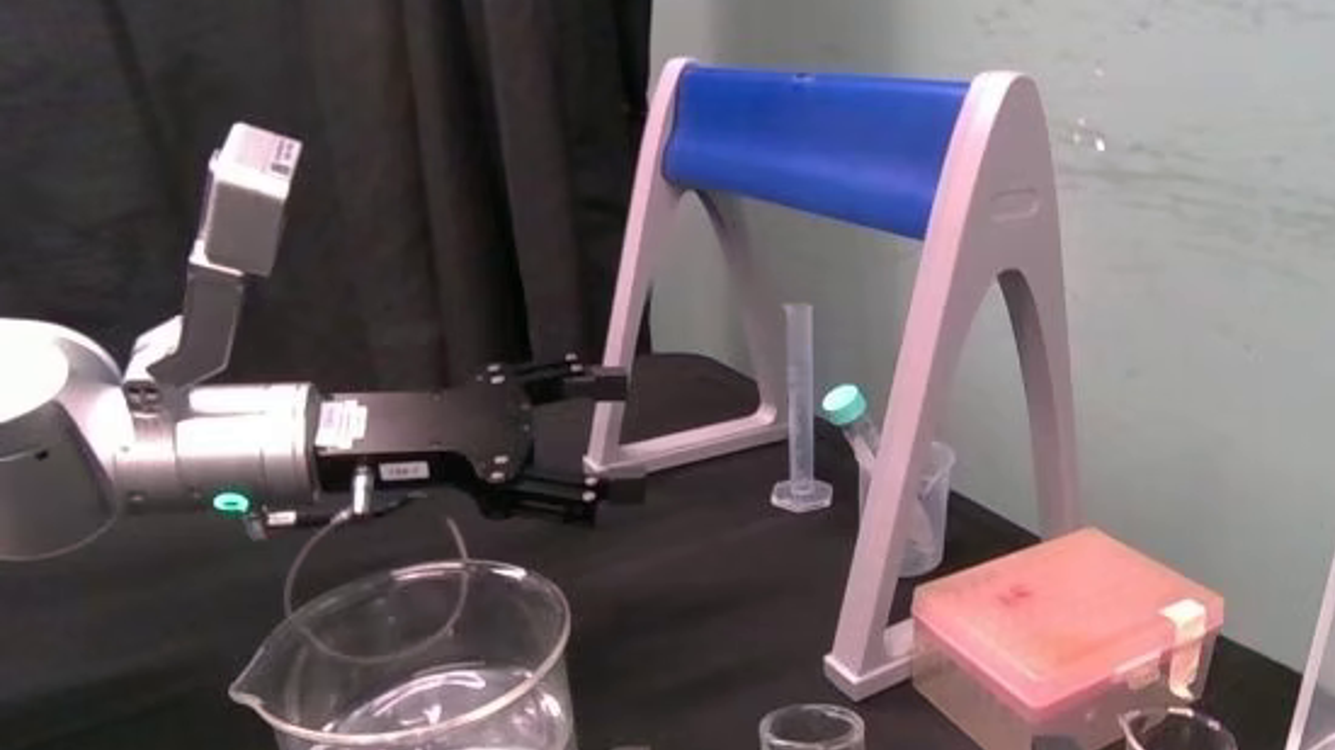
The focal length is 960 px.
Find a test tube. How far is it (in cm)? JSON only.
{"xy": [802, 493], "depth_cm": 63.1}
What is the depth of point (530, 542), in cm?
59.2
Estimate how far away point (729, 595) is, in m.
0.535
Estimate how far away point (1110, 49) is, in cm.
77.4
